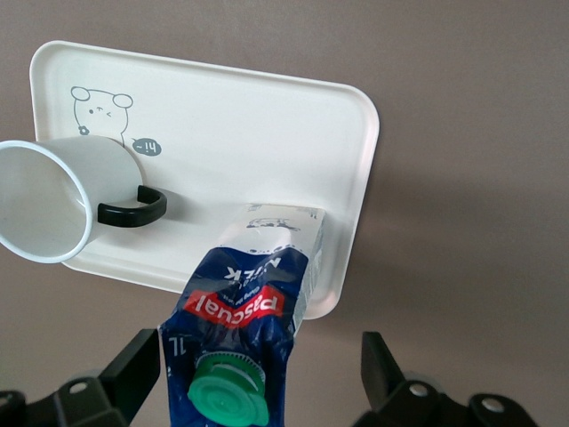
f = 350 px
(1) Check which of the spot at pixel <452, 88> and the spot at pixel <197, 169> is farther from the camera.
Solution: the spot at pixel <197, 169>
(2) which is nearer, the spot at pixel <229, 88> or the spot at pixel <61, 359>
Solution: the spot at pixel <229, 88>
